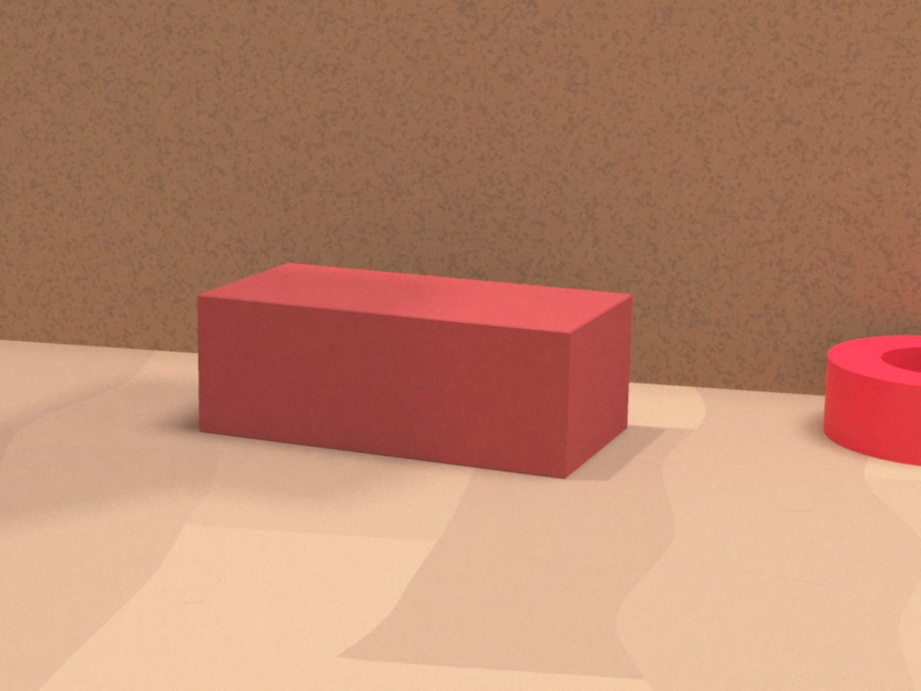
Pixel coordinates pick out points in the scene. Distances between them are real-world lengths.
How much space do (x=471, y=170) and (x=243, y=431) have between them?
10.5cm

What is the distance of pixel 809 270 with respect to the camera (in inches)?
19.68

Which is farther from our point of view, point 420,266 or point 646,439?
point 420,266

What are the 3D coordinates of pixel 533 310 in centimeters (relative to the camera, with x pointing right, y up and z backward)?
(1.7, 0.8, -44.1)

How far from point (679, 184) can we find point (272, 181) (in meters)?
0.112

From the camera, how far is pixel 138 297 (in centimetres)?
54.2

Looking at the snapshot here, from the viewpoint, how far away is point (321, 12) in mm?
513

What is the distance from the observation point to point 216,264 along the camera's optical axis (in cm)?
53.5

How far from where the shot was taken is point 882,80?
48.6 centimetres

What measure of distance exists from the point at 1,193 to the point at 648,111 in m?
0.186

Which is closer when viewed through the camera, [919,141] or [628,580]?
[628,580]

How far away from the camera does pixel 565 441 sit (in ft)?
1.394

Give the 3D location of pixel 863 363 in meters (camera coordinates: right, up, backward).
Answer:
(0.097, -0.004, -0.460)

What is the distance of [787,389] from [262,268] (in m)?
0.148

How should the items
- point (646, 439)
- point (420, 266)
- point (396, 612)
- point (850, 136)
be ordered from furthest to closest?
point (420, 266), point (850, 136), point (646, 439), point (396, 612)

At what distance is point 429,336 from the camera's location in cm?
43.2

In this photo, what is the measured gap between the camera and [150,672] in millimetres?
315
